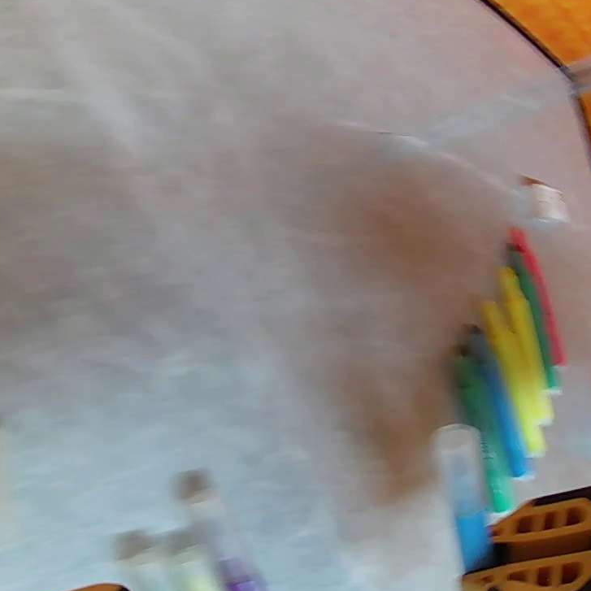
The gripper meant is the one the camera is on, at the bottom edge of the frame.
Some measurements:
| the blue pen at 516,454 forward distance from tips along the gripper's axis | 199 mm. |
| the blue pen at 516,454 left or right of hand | Right. |
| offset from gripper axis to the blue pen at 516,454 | Right: 163 mm / down: 143 mm. |
